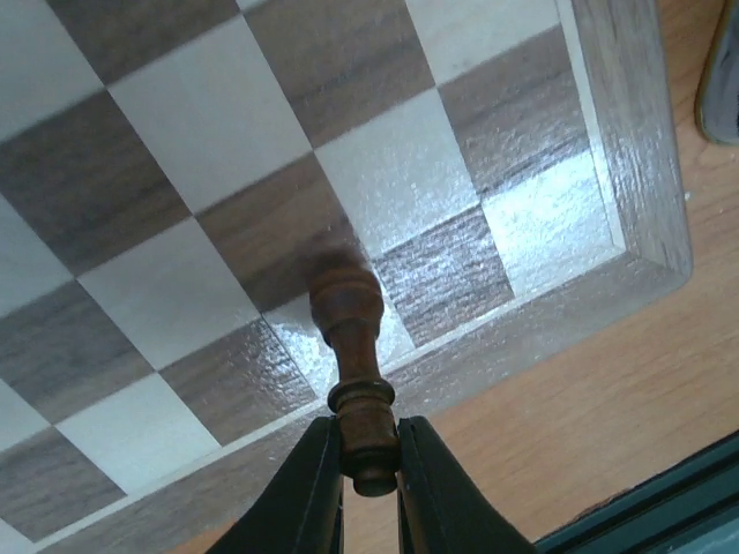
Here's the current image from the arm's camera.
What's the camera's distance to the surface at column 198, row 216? around 10.1 centimeters
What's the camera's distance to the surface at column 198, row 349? around 11.4 centimeters
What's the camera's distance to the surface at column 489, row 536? around 5.2 centimeters
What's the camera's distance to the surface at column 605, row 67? around 10.4 centimeters
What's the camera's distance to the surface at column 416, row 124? around 10.2 centimeters
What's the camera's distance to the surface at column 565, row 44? around 10.1 centimeters
